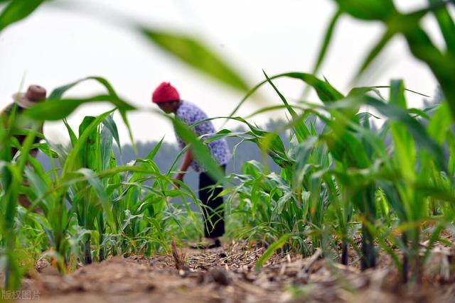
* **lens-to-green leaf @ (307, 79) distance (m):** 3.15
